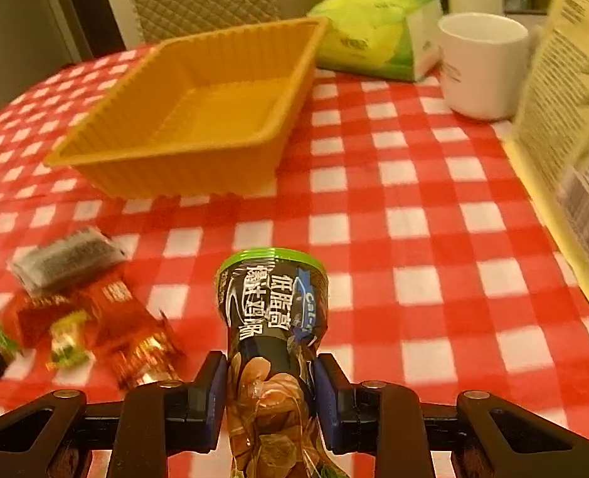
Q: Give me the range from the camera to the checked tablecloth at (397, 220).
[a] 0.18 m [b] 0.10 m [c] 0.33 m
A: c
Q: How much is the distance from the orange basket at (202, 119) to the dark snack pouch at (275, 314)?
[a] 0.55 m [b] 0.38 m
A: b
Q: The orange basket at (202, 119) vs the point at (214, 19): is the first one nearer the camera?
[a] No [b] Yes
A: b
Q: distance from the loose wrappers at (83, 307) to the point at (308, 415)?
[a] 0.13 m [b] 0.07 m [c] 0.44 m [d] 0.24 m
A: d
